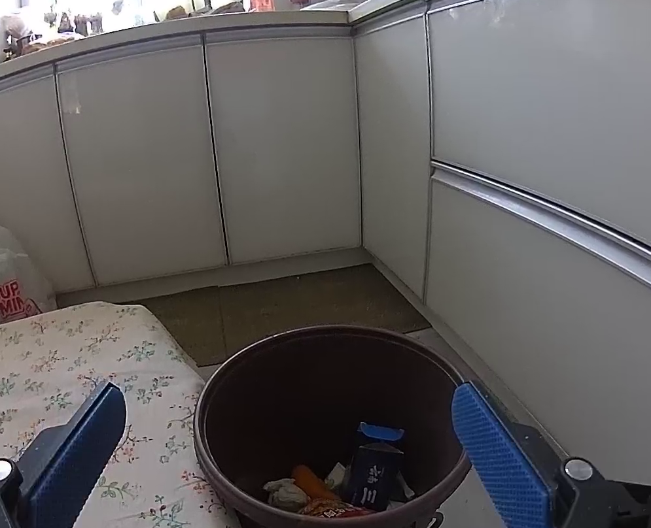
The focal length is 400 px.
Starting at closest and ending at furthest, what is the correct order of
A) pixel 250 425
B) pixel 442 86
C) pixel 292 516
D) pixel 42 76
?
pixel 292 516 → pixel 250 425 → pixel 442 86 → pixel 42 76

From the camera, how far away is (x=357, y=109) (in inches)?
41.94

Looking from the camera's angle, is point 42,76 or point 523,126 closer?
point 523,126

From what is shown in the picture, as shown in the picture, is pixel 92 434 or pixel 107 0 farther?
pixel 107 0

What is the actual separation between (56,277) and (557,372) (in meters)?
1.21

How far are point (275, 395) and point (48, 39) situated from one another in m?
1.58

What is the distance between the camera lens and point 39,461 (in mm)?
63

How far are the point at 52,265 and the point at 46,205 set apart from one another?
0.18 m

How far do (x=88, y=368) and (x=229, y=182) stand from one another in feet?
2.32

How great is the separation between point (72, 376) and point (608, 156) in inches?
27.00

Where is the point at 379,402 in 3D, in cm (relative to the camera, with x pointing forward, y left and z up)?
(46.5, -6.7, -16.6)

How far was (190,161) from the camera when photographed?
3.243ft

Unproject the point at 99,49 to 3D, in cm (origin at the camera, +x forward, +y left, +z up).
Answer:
(79.9, 55.9, 55.2)

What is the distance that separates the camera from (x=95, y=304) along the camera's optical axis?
1.943 feet

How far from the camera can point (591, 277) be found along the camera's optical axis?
0.42 m

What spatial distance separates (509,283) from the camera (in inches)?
23.15

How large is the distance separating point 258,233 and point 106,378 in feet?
2.46

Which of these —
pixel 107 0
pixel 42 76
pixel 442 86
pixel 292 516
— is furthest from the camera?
pixel 107 0

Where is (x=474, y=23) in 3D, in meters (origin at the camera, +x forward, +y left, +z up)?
(0.529, -0.245, 0.382)

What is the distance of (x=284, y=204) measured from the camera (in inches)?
43.84

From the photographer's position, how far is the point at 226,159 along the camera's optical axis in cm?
101.6

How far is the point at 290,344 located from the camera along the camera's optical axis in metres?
0.44

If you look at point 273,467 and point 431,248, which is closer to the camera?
point 273,467
